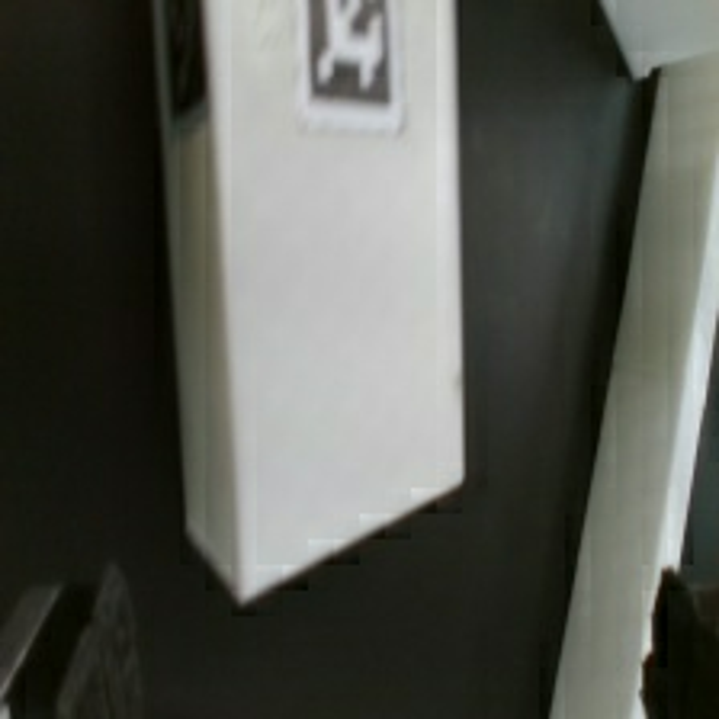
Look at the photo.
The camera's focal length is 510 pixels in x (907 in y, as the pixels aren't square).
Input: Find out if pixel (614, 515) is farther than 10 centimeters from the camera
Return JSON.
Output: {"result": true}
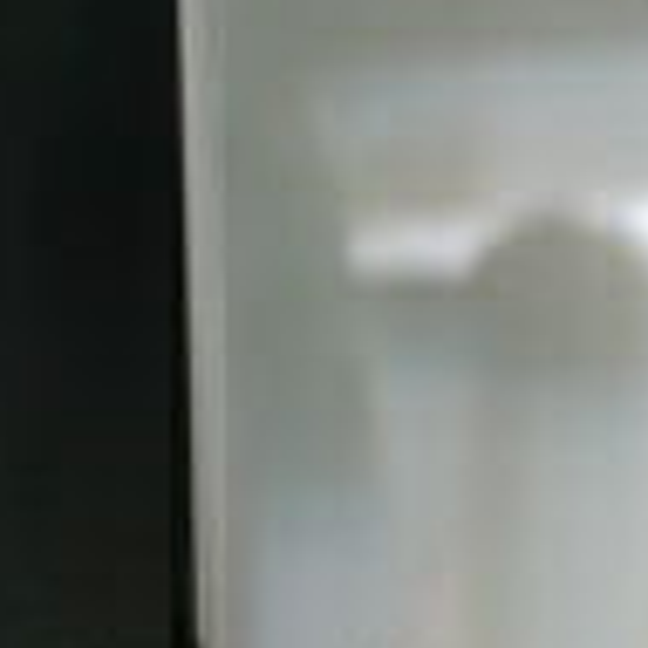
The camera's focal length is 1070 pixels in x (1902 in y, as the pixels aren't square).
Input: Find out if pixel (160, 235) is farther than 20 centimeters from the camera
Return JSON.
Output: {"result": false}
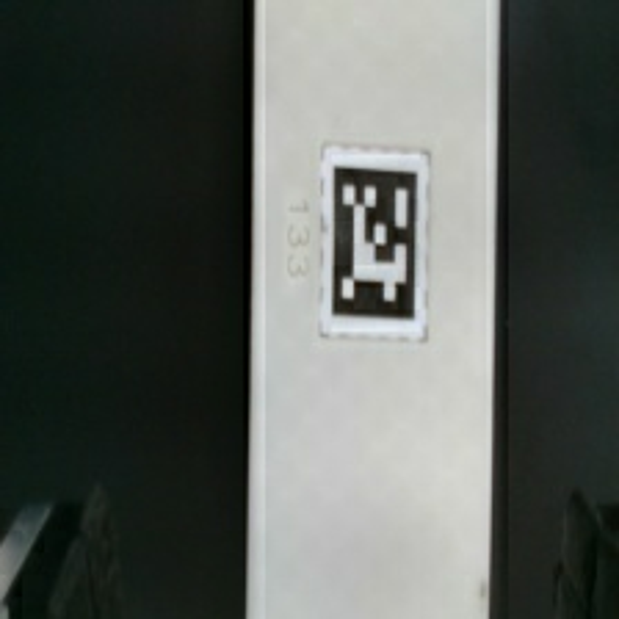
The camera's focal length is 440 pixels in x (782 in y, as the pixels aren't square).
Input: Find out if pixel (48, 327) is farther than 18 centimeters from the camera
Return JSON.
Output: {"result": false}
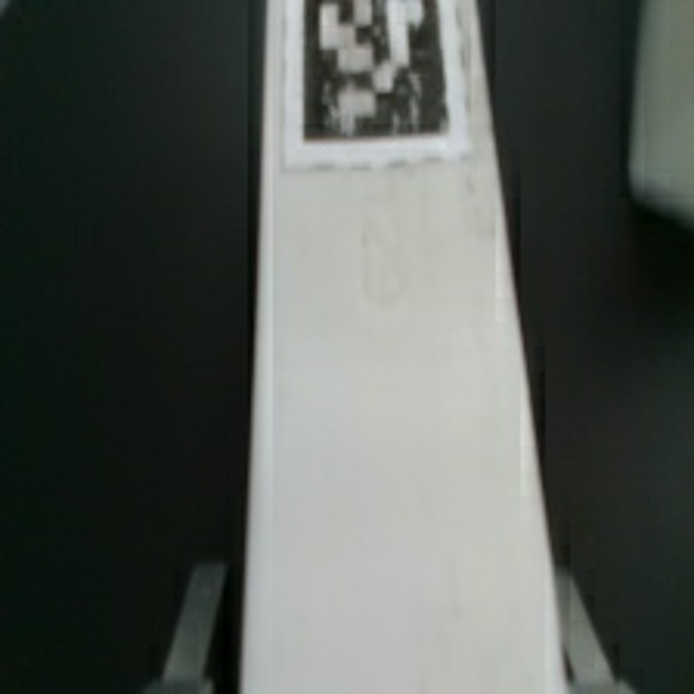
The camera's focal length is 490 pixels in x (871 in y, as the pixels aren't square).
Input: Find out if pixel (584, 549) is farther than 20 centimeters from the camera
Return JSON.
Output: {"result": false}
